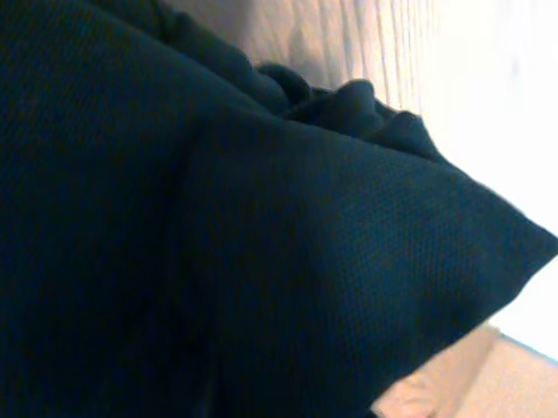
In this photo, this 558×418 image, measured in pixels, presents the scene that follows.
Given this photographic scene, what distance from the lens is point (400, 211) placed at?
0.074 meters

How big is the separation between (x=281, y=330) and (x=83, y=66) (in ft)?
0.230

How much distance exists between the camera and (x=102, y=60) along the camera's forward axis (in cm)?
8.3

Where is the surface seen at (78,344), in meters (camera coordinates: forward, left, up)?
(0.089, 0.049, -0.033)

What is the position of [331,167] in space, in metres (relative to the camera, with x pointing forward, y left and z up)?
(0.076, -0.010, 0.008)

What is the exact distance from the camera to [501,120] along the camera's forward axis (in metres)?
0.373

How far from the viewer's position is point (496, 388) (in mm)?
787

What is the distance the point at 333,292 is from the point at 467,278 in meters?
0.028

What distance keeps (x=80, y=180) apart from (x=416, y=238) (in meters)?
0.074

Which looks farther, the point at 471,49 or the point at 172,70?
the point at 471,49

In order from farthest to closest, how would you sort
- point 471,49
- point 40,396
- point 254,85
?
point 471,49 > point 254,85 > point 40,396

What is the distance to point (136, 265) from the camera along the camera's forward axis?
0.302 ft

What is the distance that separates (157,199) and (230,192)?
22 millimetres

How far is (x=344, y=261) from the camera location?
0.221 ft

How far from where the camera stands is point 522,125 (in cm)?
43.6

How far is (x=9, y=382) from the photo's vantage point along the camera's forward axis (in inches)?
3.27

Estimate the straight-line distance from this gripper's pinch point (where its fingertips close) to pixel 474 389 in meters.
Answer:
0.881

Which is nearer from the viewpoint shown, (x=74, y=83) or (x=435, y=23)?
(x=74, y=83)

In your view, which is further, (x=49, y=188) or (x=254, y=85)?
(x=254, y=85)

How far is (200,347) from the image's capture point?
76 millimetres

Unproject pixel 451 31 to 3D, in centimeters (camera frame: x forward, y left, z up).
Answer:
(24.2, -10.9, 11.2)

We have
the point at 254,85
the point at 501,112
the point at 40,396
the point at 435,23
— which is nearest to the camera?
the point at 40,396

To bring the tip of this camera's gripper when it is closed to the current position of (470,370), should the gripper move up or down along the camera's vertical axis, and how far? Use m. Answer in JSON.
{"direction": "down", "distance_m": 0.267}

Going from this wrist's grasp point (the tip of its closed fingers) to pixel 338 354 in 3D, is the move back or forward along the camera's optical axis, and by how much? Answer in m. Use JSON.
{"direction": "back", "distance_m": 0.030}

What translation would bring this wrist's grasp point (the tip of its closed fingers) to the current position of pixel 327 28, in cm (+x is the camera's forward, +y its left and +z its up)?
(6.6, -2.6, 11.1)

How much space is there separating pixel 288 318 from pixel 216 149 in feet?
0.140
